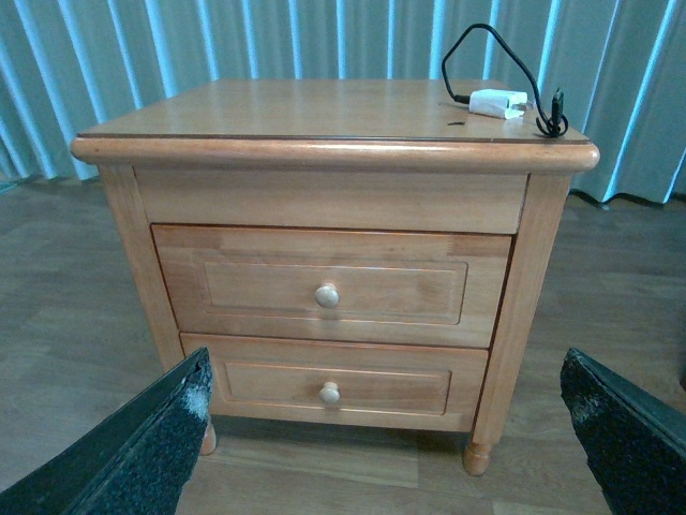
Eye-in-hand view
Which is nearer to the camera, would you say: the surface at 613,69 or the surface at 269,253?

The surface at 269,253

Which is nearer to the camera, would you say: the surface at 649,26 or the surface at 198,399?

The surface at 198,399

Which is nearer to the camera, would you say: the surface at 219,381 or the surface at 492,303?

The surface at 492,303

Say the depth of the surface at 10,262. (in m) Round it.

1.17 m

